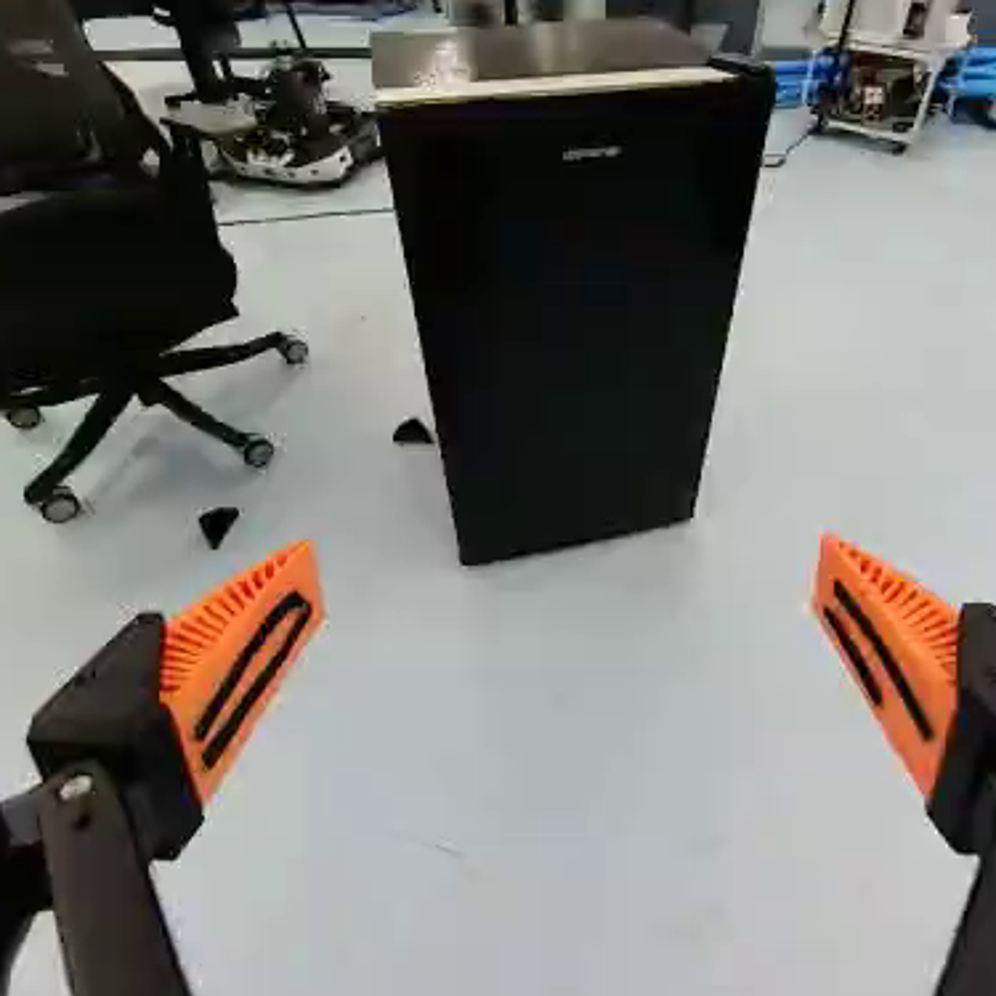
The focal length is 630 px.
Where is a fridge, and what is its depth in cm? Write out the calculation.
Position in the image: (564, 298)
Edges: (411, 296), (746, 238)
Span in pixels = √((746 - 411)² + (296 - 238)²) = 340 px
Actual span ≈ 44.7 cm
Distance = focal length · actual span / span in pixels = 630 · 44.7 / 340 = 82.8 cm
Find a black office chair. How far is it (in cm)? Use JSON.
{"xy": [25, 152], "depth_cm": 102.6}
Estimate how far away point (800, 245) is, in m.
2.11
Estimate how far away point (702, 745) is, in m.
0.93
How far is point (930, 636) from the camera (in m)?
0.13
